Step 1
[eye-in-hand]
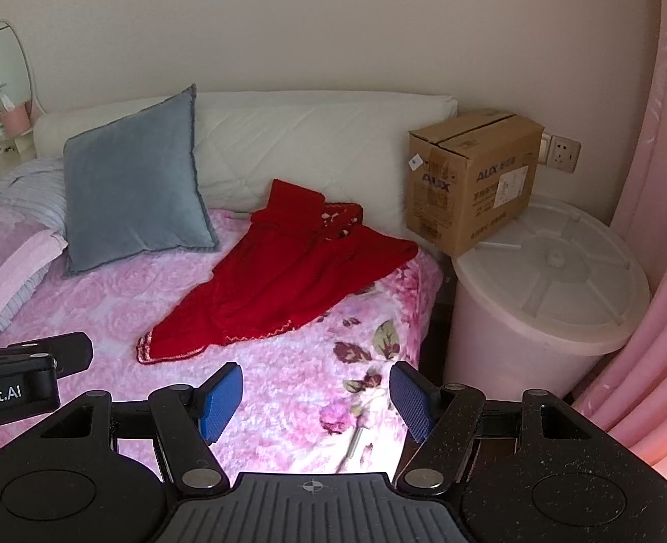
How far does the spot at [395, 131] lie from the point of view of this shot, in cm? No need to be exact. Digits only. 73
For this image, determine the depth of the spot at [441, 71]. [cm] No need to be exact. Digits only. 76
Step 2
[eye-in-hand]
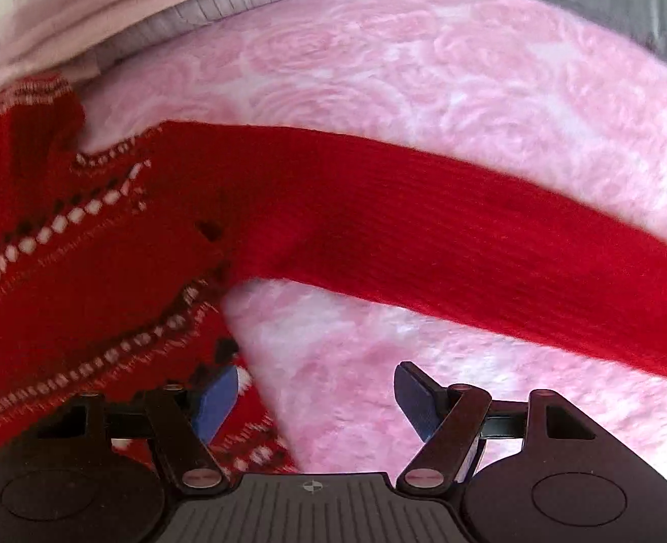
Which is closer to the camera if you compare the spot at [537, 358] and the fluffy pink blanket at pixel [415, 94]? spot at [537, 358]
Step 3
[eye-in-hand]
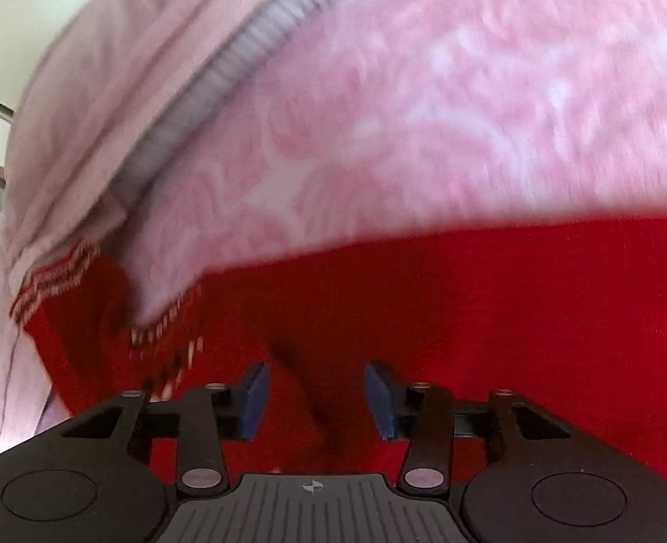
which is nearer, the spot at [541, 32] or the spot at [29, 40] spot at [541, 32]
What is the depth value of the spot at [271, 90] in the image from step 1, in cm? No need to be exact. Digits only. 90
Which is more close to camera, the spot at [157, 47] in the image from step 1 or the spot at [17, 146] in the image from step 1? spot at [157, 47] in the image from step 1
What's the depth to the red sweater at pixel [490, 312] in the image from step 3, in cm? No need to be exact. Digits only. 15
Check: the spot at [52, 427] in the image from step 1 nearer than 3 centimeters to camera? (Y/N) N
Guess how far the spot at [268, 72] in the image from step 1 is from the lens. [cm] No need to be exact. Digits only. 87
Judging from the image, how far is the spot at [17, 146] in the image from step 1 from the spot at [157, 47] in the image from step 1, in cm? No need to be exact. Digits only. 108
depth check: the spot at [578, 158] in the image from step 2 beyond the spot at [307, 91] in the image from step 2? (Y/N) N
